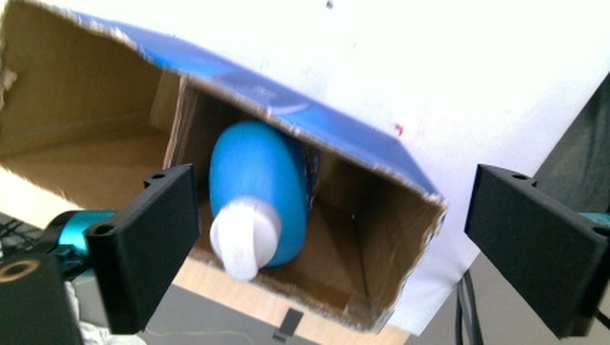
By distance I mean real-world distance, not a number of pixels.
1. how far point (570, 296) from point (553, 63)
Around 30.6 cm.
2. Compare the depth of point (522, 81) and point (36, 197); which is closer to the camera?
Point (522, 81).
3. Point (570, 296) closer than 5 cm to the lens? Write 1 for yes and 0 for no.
0
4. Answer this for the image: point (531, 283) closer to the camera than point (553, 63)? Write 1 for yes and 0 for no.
1
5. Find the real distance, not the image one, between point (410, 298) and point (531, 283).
Around 32.5 cm.
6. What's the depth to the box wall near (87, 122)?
Around 25.5 cm.
